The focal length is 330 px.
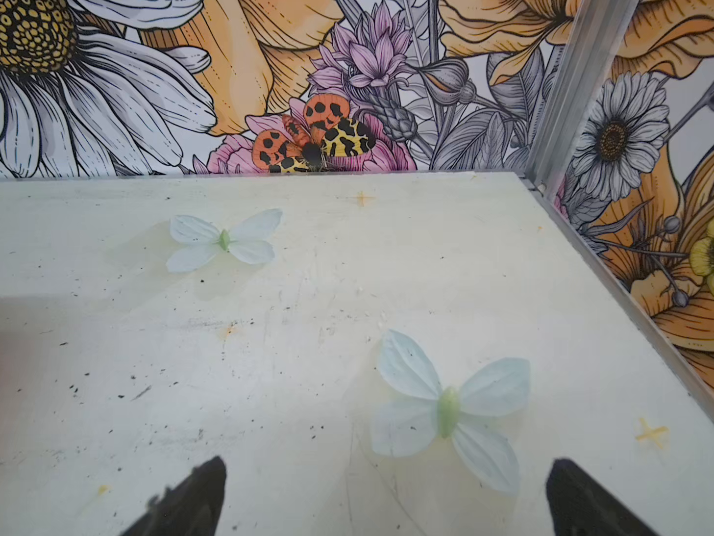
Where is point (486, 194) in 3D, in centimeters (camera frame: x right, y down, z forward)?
(15.0, -7.8, 37.0)

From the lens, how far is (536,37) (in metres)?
0.366

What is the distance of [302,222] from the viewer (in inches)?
13.19

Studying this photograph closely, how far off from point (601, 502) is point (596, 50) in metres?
0.451

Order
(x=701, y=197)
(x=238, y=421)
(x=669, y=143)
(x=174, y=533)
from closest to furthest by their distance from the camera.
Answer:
(x=174, y=533), (x=238, y=421), (x=701, y=197), (x=669, y=143)

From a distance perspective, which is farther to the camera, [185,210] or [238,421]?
[185,210]

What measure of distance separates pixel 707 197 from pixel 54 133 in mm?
649

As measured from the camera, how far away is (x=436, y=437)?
0.186m

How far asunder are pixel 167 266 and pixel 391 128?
29.1 cm

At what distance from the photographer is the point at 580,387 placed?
0.204m

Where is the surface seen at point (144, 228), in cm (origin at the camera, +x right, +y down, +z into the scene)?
(-19.5, -3.3, 32.9)

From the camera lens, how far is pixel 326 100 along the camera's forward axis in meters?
0.400

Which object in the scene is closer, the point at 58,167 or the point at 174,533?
the point at 174,533

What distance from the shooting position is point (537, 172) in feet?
1.430

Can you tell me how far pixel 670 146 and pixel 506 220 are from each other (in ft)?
0.505

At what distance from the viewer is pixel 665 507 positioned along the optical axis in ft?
0.507

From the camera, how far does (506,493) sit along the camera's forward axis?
16.3 centimetres

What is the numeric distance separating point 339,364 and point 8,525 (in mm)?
170

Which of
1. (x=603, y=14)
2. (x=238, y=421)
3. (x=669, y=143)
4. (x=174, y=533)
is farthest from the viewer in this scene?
(x=603, y=14)

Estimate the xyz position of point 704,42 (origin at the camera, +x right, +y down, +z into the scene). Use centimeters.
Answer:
(28.6, -17.3, 25.2)

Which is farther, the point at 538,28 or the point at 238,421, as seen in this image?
the point at 538,28

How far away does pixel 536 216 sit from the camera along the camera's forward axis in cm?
33.9

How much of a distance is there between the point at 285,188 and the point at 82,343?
0.717ft
